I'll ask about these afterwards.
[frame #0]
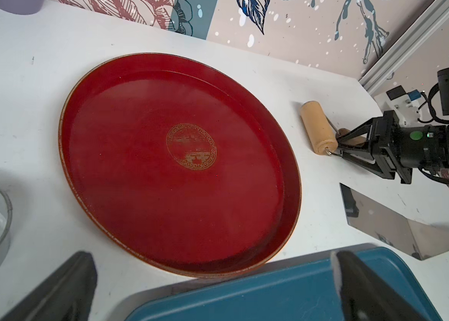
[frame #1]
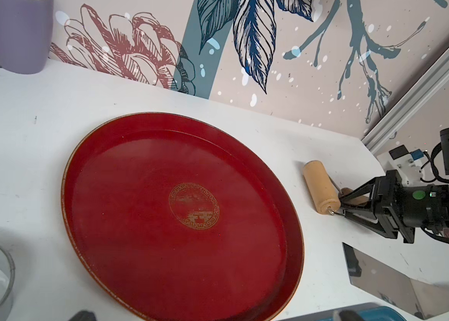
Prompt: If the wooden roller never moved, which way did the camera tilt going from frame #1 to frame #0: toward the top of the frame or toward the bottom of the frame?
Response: toward the bottom of the frame

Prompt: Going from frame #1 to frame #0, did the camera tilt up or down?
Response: down

